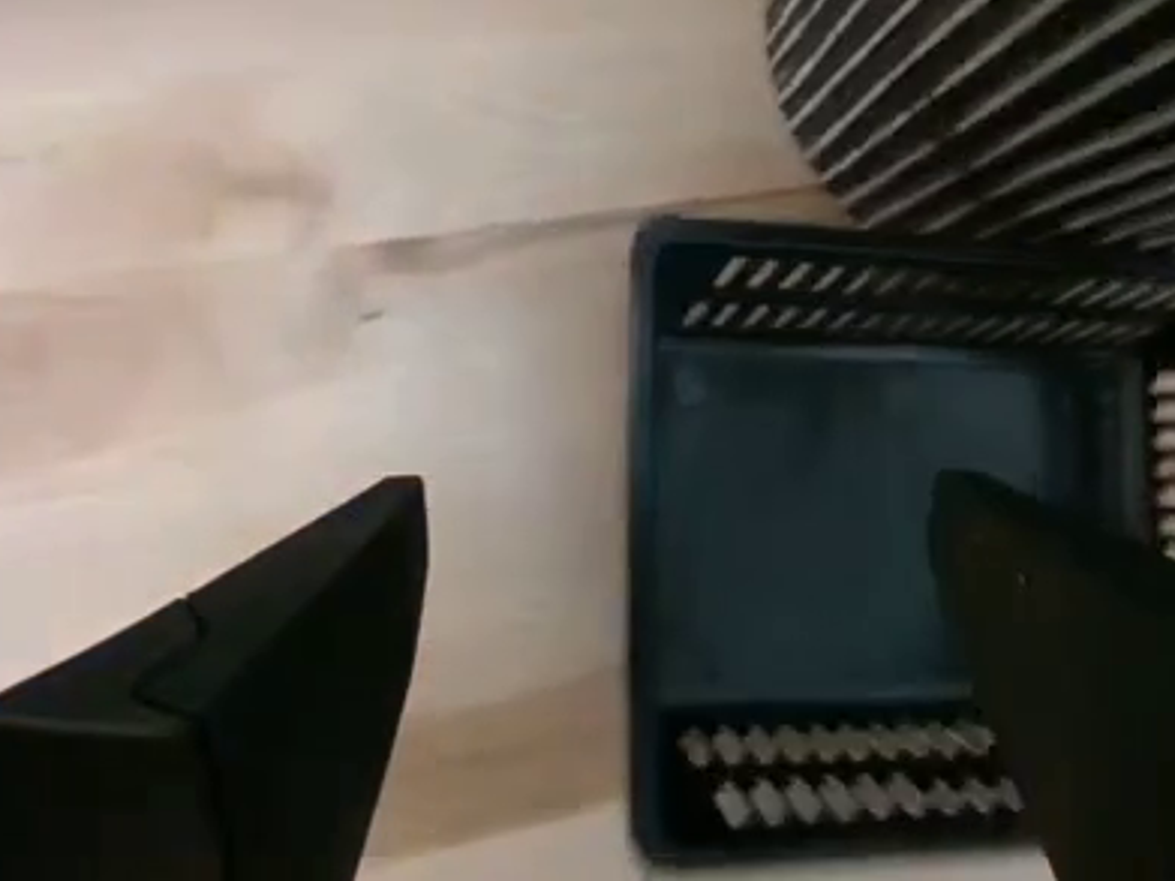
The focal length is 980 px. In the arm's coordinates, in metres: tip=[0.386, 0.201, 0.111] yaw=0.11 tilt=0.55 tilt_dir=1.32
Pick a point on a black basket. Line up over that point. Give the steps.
Black basket: pixel (857, 359)
Where the gripper would land: (526, 516)
Gap right in the picture ≈ 0.082 m
Gap up in the picture ≈ 0.037 m
Picture right, in the arm's axes = (cos(yaw), sin(yaw)) = (cos(0.11), sin(0.11)) = (0.994, 0.110)
Picture up, in the arm's axes = (-sin(yaw), cos(yaw)) = (-0.110, 0.994)
Move = gap right × picture right + gap up × picture up = 0.082 × (0.994, 0.110) + 0.037 × (-0.110, 0.994) = (0.077, 0.046) m
New position = tip + move = (0.386, 0.201) + (0.077, 0.046) = (0.463, 0.247) m
Length of the move = √(0.077² + 0.046²) = 0.090 m
Already lined up (within 0.02 m)? 0.090 ≥ 0.02, so no
